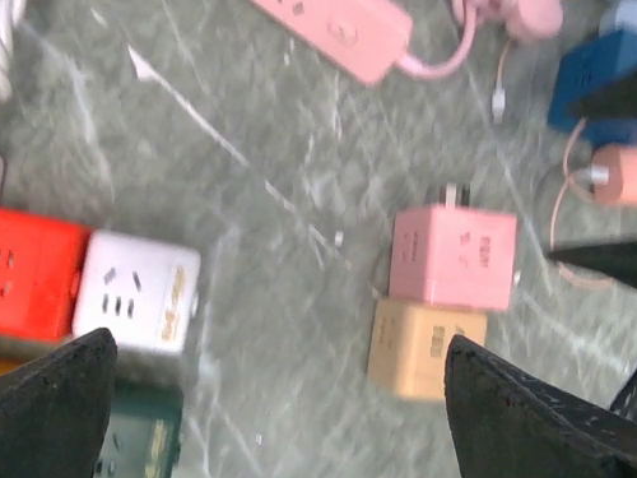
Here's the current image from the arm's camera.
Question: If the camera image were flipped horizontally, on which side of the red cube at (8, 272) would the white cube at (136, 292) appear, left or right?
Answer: left

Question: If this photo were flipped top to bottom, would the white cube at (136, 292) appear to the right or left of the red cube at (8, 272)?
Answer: right

